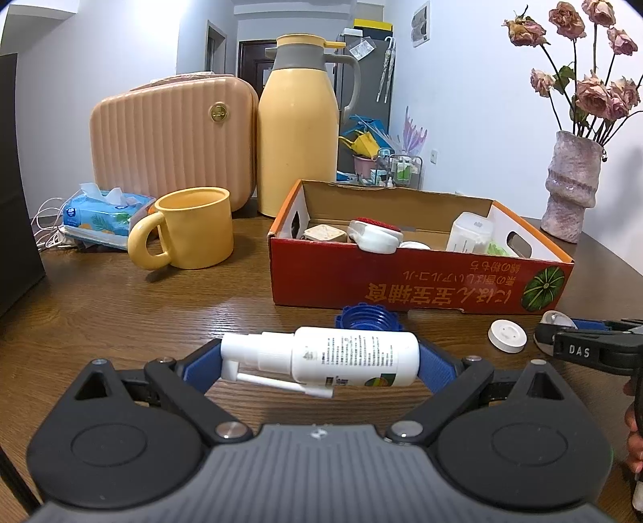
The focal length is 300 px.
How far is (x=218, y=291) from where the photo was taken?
0.995 feet

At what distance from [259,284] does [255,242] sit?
109mm

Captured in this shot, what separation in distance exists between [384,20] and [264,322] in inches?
148.73

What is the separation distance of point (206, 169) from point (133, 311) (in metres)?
0.27

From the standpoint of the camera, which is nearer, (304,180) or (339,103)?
(304,180)

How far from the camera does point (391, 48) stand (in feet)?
7.61

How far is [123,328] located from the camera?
0.779 feet

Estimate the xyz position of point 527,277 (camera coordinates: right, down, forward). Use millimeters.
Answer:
(211, 9, 253)

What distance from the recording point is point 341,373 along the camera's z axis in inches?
5.14

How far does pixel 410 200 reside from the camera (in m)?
0.45

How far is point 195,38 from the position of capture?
7.148ft

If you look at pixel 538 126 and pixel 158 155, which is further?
pixel 538 126

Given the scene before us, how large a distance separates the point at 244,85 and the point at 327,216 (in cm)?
25.1

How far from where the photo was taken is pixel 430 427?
2.40 inches

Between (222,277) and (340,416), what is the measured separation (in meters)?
0.21

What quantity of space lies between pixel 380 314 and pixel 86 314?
0.30 meters

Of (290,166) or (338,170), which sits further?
(338,170)

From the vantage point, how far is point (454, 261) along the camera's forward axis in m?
0.25

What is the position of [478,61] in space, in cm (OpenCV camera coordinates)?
(78.5, -102.6, 107.2)

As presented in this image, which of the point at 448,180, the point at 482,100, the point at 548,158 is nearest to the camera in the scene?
the point at 548,158

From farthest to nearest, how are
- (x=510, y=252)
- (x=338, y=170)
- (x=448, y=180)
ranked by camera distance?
1. (x=338, y=170)
2. (x=448, y=180)
3. (x=510, y=252)

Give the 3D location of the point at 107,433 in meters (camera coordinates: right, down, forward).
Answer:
(-0.048, 0.037, 0.047)

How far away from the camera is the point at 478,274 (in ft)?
0.83
